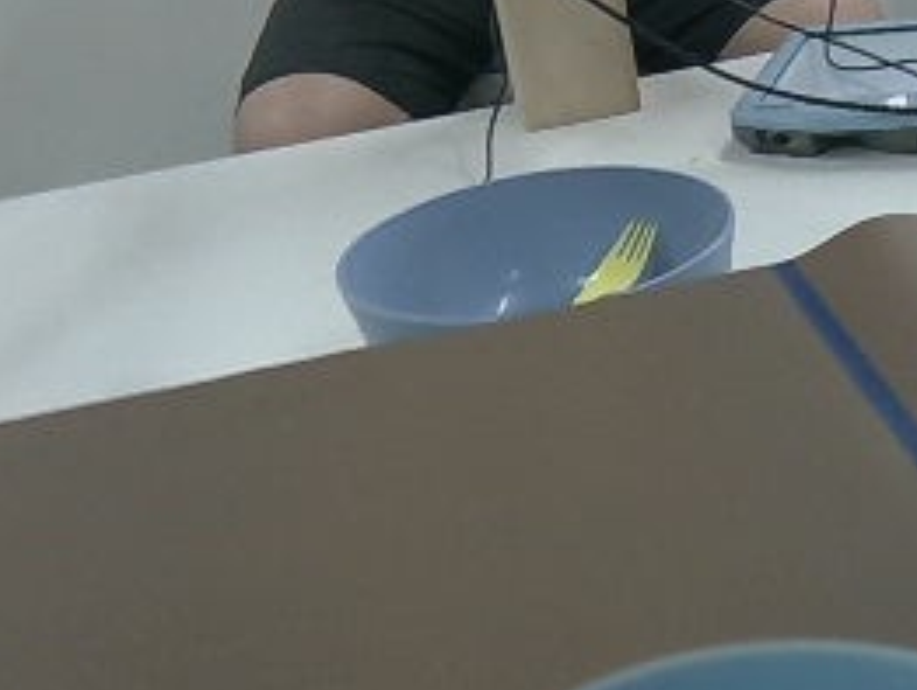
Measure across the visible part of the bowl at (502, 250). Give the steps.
True span ≈ 19.6 cm
Opposite edges: (336, 281), (728, 206)
Apparent span = √((728 − 336)² + (281 − 206)²) = 399 px
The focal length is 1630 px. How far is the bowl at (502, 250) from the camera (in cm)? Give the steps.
Depth = focal length × true span / apparent span = 1630 × 19.6 / 399 = 80.1 cm
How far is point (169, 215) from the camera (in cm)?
119.6
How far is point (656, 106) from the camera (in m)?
1.266
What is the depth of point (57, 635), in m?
0.522
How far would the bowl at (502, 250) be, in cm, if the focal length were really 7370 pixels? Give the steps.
Depth = focal length × true span / apparent span = 7370 × 19.6 / 399 = 362.0 cm
